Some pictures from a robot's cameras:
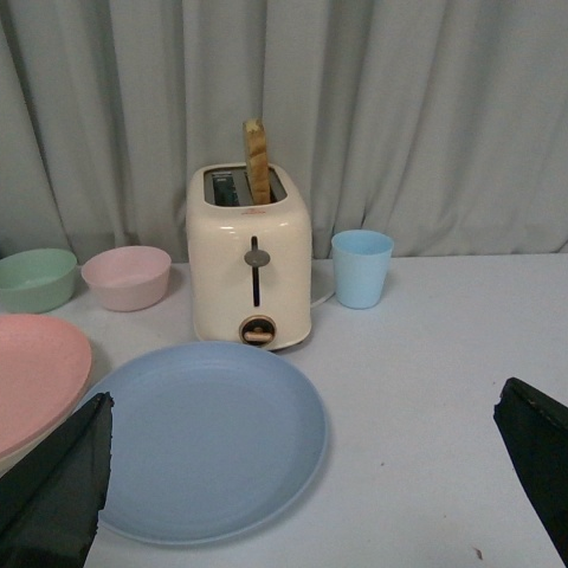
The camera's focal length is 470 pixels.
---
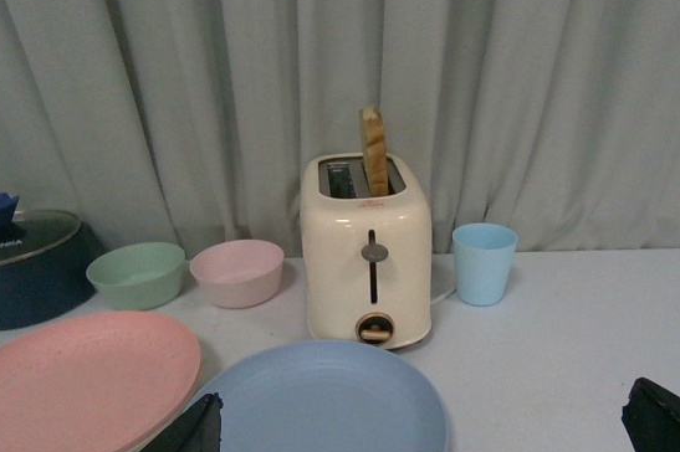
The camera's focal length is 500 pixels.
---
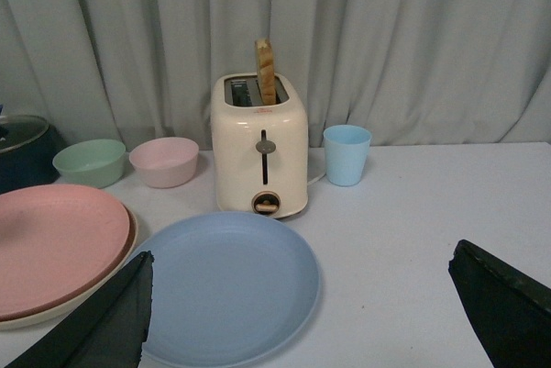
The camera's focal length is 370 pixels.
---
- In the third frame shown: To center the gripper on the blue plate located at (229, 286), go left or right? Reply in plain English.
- It's left for the blue plate located at (229, 286).
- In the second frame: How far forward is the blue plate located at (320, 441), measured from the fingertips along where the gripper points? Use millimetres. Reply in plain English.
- Around 226 millimeters forward.
